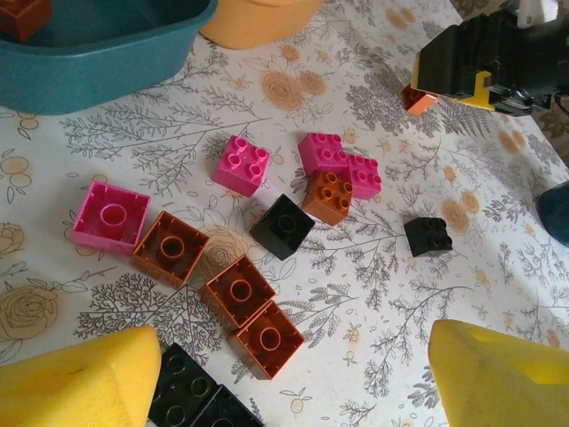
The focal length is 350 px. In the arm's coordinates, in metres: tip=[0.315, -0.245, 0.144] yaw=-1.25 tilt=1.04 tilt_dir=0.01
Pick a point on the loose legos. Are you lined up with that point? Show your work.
Loose legos: pixel (241, 290)
Going straight down, the gripper lands at: (199, 372)
Offset right in the picture ≈ 0.020 m
Offset up in the picture ≈ 0.046 m
Picture right, in the arm's axes = (cos(yaw), sin(yaw)) = (cos(-1.25), sin(-1.25)) = (0.315, -0.949)
Picture up, in the arm's axes = (-sin(yaw), cos(yaw)) = (0.949, 0.315)
Move = offset right × picture right + offset up × picture up = 0.020 × (0.315, -0.949) + 0.046 × (0.949, 0.315) = (0.050, -0.004) m
Goal = tip + move = (0.315, -0.245) + (0.050, -0.004) = (0.365, -0.249) m
Length of the move = √(0.050² + (-0.004)²) = 0.050 m
Lined up (within 0.02 m)? 0.050 ≥ 0.02, so no
